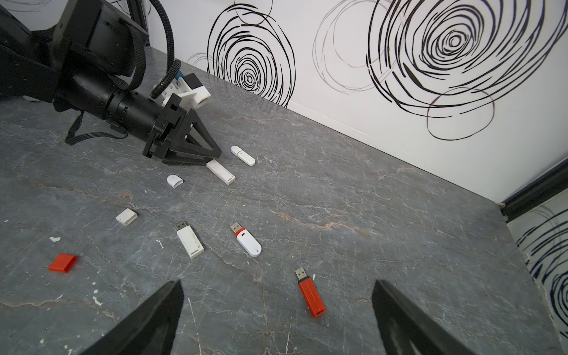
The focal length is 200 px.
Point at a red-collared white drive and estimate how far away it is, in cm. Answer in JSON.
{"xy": [249, 243], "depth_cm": 27.3}
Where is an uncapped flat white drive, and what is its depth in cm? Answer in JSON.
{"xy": [190, 241], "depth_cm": 25.9}
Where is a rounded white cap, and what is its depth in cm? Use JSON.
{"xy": [175, 181], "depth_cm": 31.9}
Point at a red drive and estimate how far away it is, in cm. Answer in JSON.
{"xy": [311, 296], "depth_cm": 24.2}
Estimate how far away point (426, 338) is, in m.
0.063
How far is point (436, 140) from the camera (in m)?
0.500
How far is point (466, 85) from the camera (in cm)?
43.0
